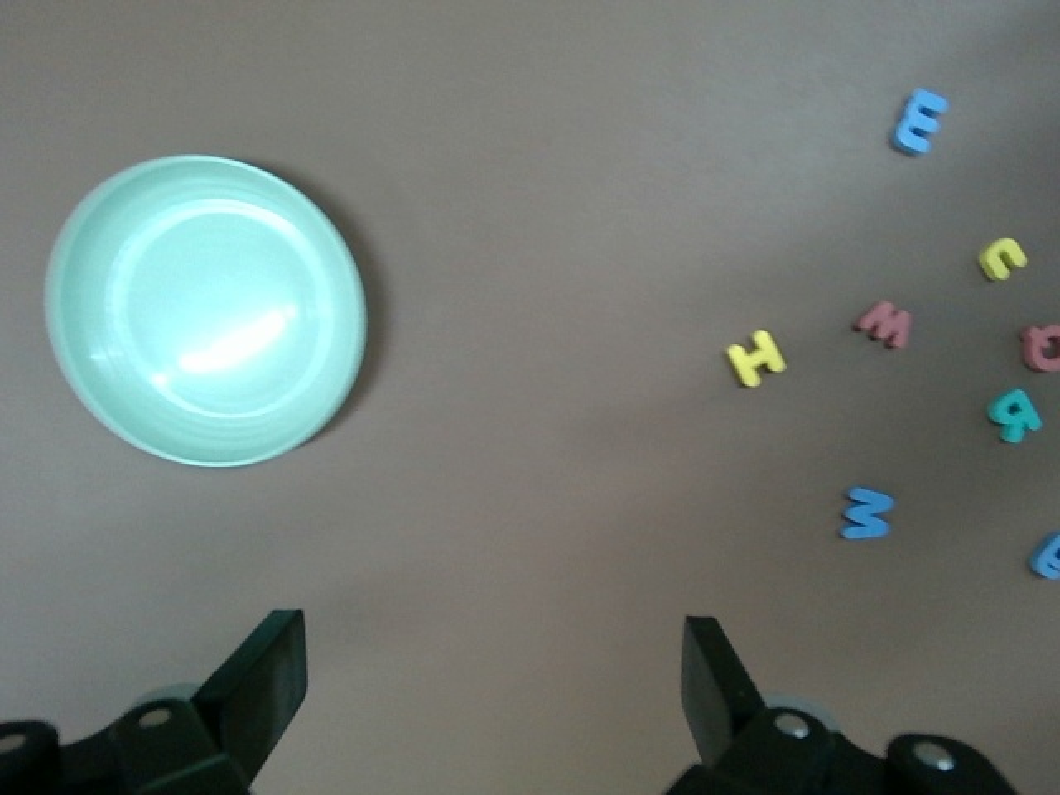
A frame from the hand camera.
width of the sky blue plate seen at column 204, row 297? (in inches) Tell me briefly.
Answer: The sky blue plate seen at column 204, row 297 has a width of 8.0 in.
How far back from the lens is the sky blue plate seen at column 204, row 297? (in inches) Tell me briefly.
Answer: The sky blue plate seen at column 204, row 297 is at a depth of 16.9 in.
